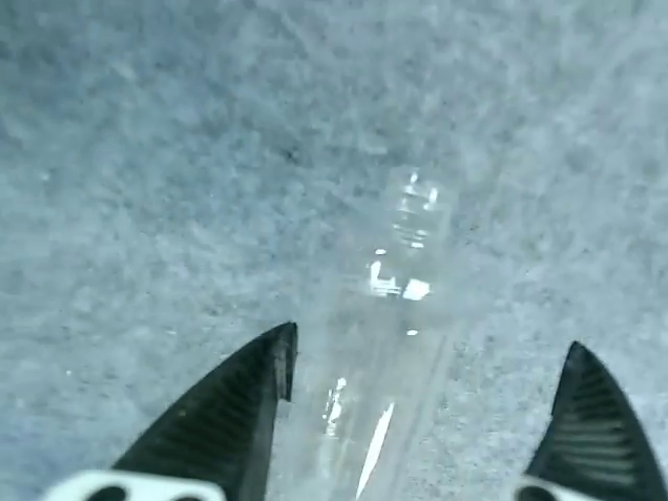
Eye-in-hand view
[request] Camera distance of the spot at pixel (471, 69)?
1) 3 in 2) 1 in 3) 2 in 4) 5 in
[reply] 4)
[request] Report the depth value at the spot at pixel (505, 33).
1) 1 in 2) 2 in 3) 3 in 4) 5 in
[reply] 4)
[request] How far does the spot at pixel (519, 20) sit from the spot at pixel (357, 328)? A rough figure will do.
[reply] 4 in.
